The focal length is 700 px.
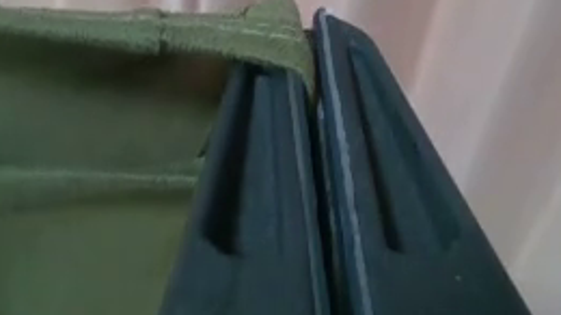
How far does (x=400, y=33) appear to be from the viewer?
77.4cm

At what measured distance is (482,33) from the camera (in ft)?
2.433

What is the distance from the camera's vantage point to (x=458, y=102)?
2.656 feet

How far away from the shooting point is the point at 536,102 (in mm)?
768

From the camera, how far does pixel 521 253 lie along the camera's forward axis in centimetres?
90.6

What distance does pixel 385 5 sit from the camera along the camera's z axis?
0.757 metres

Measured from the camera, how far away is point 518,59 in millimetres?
744

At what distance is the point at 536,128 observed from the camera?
78.7 cm
